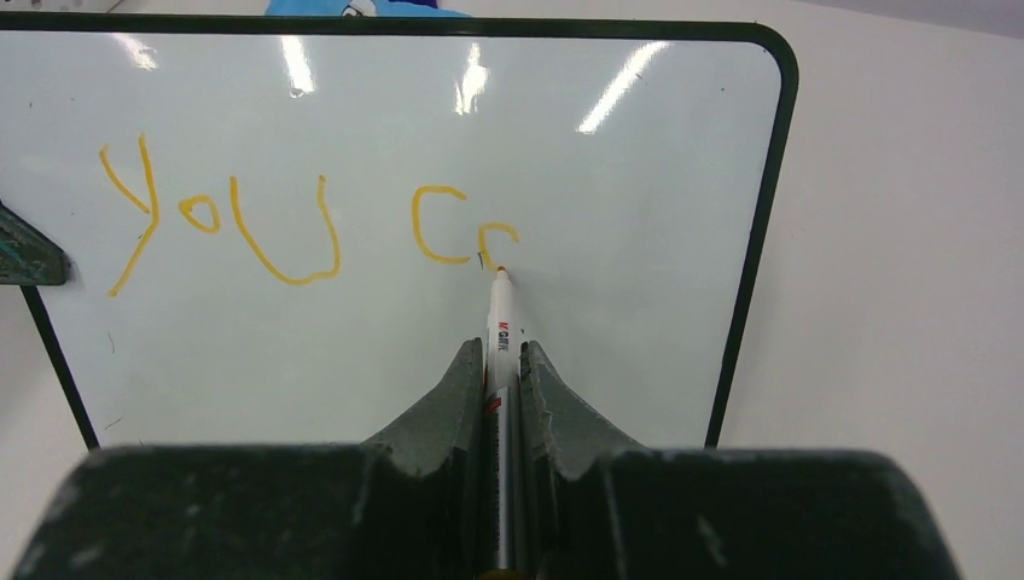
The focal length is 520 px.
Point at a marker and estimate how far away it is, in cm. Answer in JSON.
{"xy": [499, 387], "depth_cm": 12.1}
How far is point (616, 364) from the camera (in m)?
0.215
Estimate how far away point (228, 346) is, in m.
0.222
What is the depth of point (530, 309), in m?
0.208
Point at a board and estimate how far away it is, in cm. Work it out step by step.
Position in the image: (286, 175)
Edge pixels: (41, 231), (763, 231)
Size in pixels = 763 − 41 = 722 px
Physical size ≈ 27.6 cm
Depth = focal length × physical size / size in pixels = 520 × 27.6 / 722 = 19.9 cm
